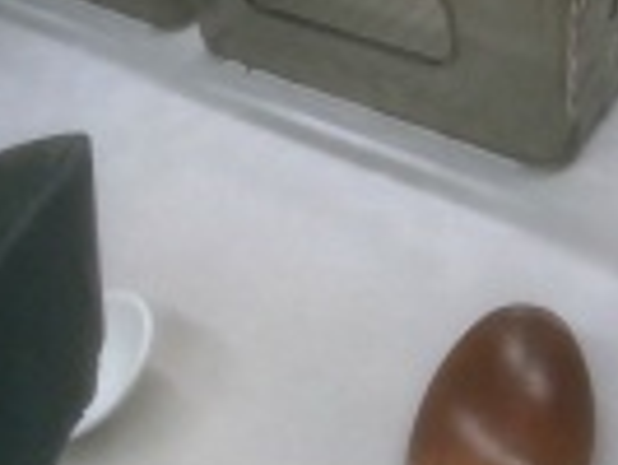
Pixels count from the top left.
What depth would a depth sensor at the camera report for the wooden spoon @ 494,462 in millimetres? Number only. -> 229
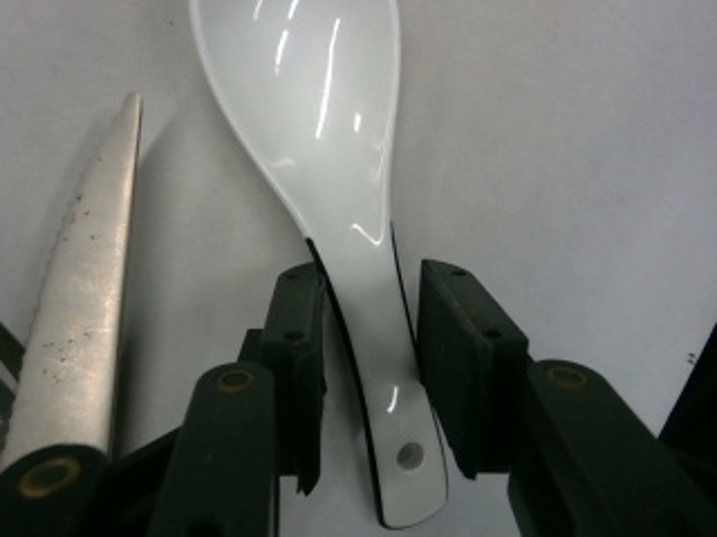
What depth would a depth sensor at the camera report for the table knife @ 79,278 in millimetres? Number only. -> 90
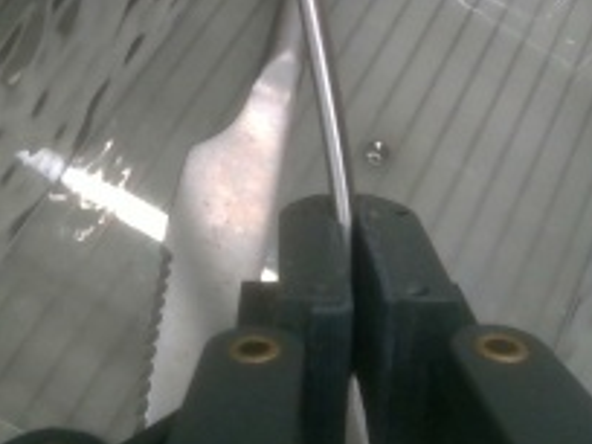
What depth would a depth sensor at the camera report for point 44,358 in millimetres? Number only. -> 163
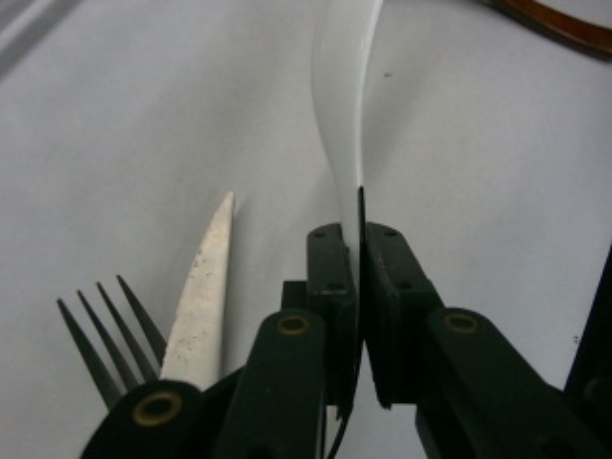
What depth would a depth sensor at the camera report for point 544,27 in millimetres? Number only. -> 198
